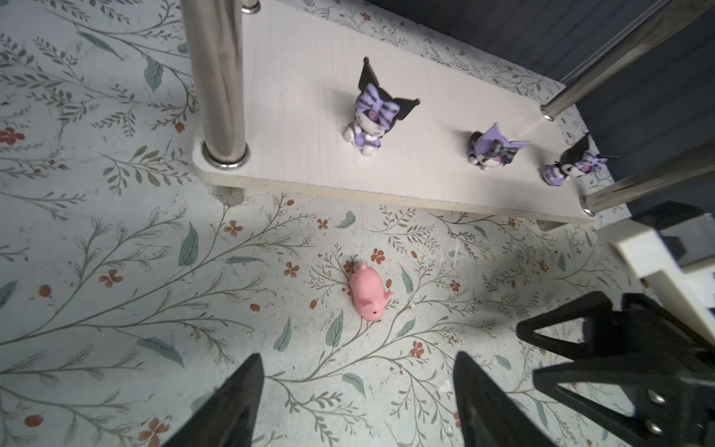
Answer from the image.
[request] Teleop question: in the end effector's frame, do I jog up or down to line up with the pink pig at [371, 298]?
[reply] down
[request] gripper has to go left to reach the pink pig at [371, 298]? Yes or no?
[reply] no
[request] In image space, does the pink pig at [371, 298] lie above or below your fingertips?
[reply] above
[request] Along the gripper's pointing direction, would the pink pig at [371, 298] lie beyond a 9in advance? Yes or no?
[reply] no
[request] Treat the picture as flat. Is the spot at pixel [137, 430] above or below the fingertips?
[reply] below
